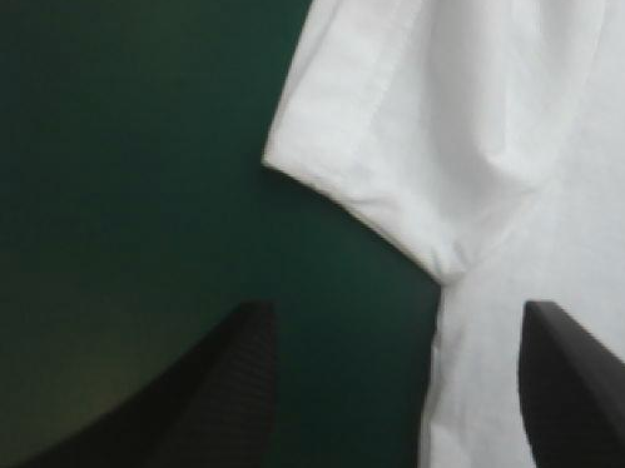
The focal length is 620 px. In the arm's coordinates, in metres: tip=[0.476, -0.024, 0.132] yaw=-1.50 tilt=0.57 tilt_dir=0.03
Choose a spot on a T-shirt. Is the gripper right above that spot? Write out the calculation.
T-shirt: at (549, 99)
Spot straight below the gripper: (398, 336)
Error right in the image ≈ 0.045 m
Error up in the image ≈ 0.064 m
Image right, in the arm's axes = (cos(yaw), sin(yaw)) = (cos(-1.50), sin(-1.50)) = (0.071, -0.997)
Image up, in the arm's axes = (-sin(yaw), cos(yaw)) = (0.997, 0.071)
Move = error right · image right + error up · image up = 0.045 · (0.071, -0.997) + 0.064 · (0.997, 0.071) = (0.067, -0.040) m
Goal = tip + move = (0.476, -0.024) + (0.067, -0.040) = (0.543, -0.064) m
Distance to move = √(0.067² + (-0.040)²) = 0.078 m
Lined up (within 0.02 m)? 0.078 ≥ 0.02, so no
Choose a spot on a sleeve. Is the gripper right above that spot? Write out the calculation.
Sleeve: at (427, 106)
Spot straight below the gripper: (398, 336)
Error right in the image ≈ 0.011 m
Error up in the image ≈ 0.063 m
Image right, in the arm's axes = (cos(yaw), sin(yaw)) = (cos(-1.50), sin(-1.50)) = (0.071, -0.997)
Image up, in the arm's axes = (-sin(yaw), cos(yaw)) = (0.997, 0.071)
Move = error right · image right + error up · image up = 0.011 · (0.071, -0.997) + 0.063 · (0.997, 0.071) = (0.064, -0.006) m
Goal = tip + move = (0.476, -0.024) + (0.064, -0.006) = (0.540, -0.030) m
Distance to move = √(0.064² + (-0.006)²) = 0.064 m
Lined up (within 0.02 m)? 0.064 ≥ 0.02, so no
